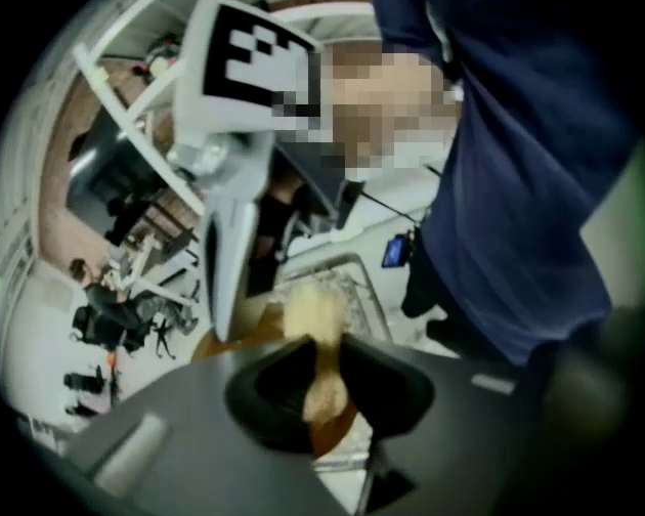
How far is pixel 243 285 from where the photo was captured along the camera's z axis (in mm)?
85

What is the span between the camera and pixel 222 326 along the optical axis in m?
0.097

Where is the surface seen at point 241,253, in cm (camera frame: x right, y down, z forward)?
(-4.3, -0.2, 7.5)

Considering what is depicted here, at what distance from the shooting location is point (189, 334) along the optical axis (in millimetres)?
1160

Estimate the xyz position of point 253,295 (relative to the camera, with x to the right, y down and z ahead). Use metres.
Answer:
(-0.046, 0.025, 0.096)

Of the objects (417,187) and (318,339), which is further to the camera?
(417,187)

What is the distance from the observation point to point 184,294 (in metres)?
1.495

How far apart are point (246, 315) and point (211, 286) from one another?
4.3cm

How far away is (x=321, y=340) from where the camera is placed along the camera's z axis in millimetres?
78

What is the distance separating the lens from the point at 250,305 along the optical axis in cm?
9.8

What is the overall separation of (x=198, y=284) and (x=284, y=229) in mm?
1853

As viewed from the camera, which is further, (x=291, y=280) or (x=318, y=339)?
(x=291, y=280)

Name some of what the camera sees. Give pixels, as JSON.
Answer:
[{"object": "sponge", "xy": [321, 357]}, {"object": "brown bowl", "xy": [257, 334]}]

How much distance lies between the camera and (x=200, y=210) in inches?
27.03

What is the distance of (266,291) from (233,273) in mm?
28

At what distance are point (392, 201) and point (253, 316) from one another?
4.016 ft

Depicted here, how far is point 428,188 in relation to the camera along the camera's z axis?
1.050 meters
